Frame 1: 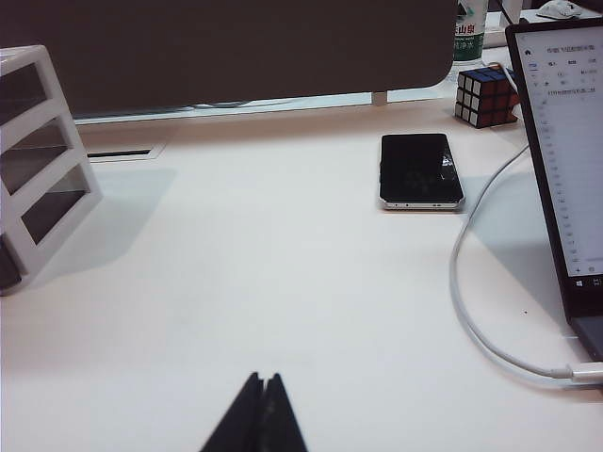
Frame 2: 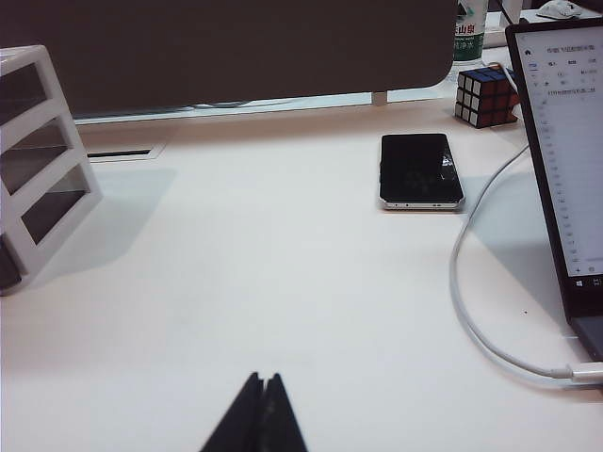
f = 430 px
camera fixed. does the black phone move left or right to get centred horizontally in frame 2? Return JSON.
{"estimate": "left"}
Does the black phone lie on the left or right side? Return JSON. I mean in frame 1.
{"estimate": "right"}
